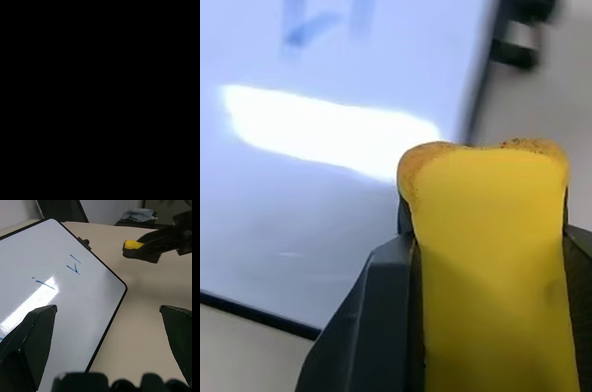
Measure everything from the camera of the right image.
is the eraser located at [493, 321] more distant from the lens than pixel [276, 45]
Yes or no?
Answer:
No.
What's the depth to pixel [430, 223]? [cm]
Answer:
Approx. 9.5 cm.
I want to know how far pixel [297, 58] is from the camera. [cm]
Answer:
Approx. 18.5 cm.
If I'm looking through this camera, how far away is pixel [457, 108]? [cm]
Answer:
Approx. 17.2 cm.
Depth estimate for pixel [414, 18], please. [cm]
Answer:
Approx. 17.7 cm.
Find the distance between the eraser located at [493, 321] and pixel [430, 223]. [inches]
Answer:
Approx. 0.8 in.
